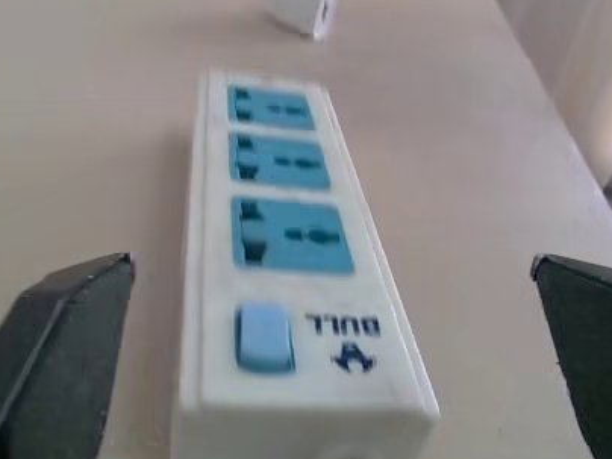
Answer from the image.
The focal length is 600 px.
Need to know if pixel (571, 187) is further from the camera than pixel (126, 164). Return a boolean.
True
When you look at this picture and think about how far things are from the camera, which would you say is nearer, pixel (255, 15) or pixel (421, 412)?
Pixel (421, 412)
How far apart, point to point, are pixel (609, 223) and pixel (126, 164)?
217 millimetres
